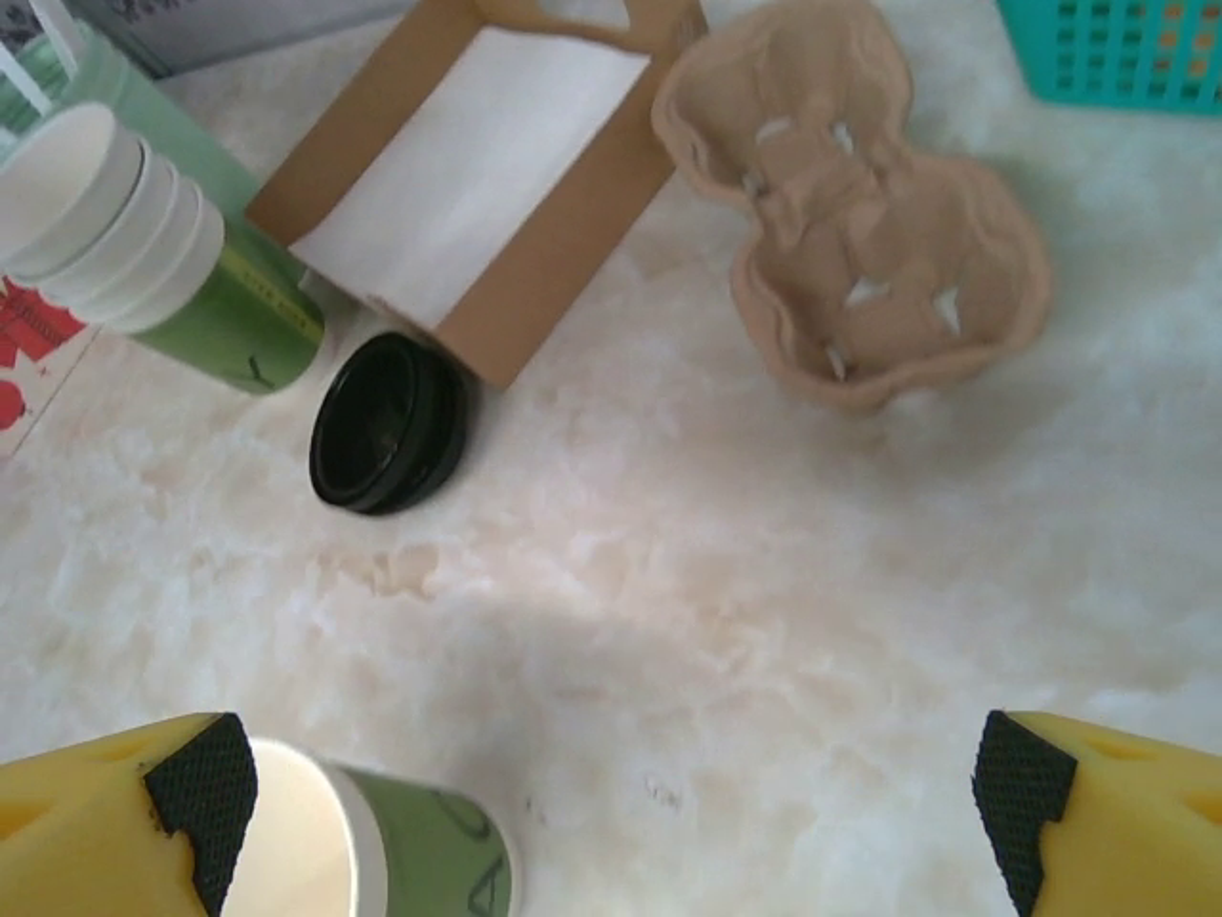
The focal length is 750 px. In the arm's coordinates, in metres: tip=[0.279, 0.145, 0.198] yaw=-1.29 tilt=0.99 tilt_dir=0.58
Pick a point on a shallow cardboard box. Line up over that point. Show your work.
Shallow cardboard box: pixel (480, 172)
Where the gripper would land: (844, 814)
Error right in the picture ≈ -0.155 m
Error up in the picture ≈ 0.344 m
Picture right, in the arm's axes = (cos(yaw), sin(yaw)) = (cos(-1.29), sin(-1.29)) = (0.277, -0.961)
Picture up, in the arm's axes = (-sin(yaw), cos(yaw)) = (0.961, 0.277)
Move = error right * picture right + error up * picture up = -0.155 * (0.277, -0.961) + 0.344 * (0.961, 0.277) = (0.288, 0.244) m
New position = tip + move = (0.279, 0.145) + (0.288, 0.244) = (0.567, 0.389) m
Distance to move = sqrt(0.288^2 + 0.244^2) = 0.377 m
Lined up before moving (within 0.02 m)? 0.377 >= 0.02, so no
